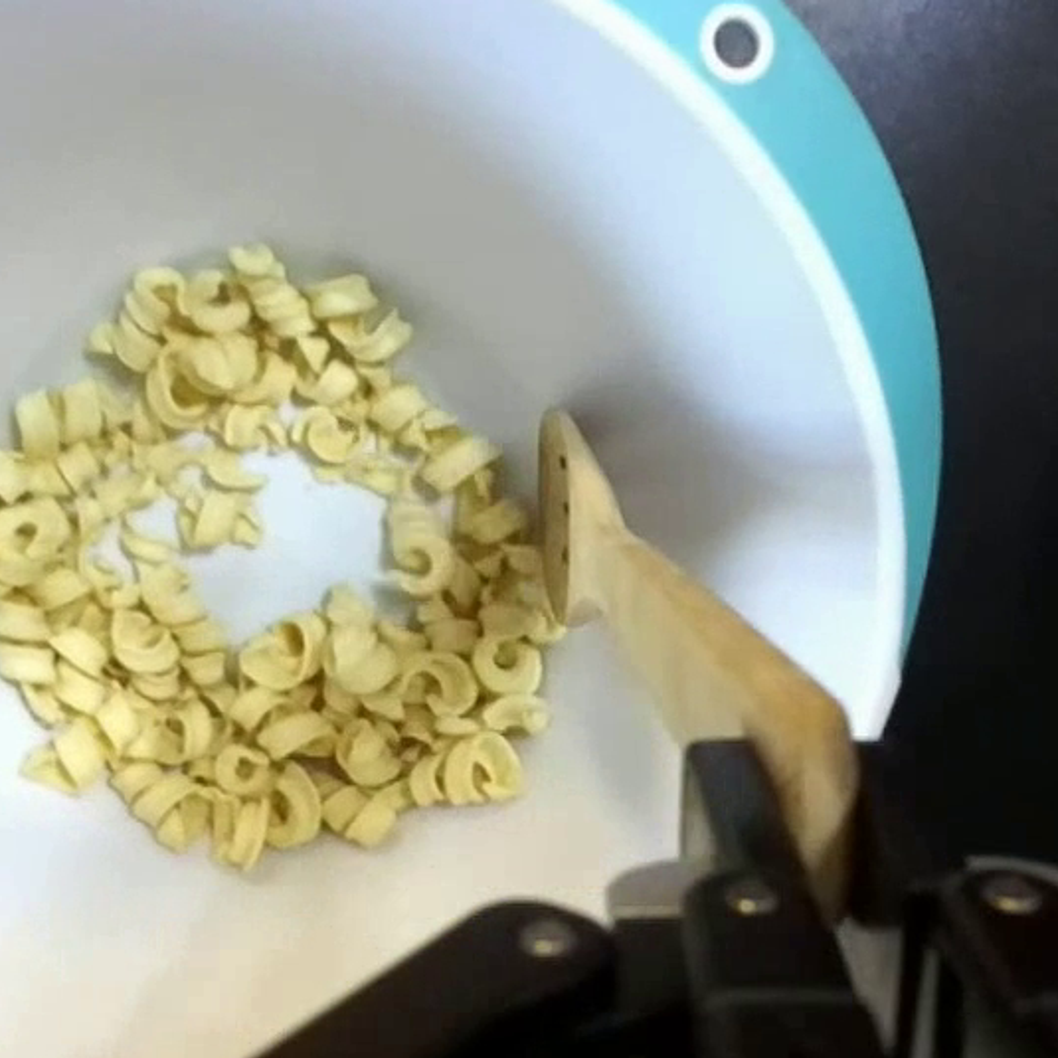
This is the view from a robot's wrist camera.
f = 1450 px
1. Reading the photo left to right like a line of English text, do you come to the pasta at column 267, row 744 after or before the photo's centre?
before
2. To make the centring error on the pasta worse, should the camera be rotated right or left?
right
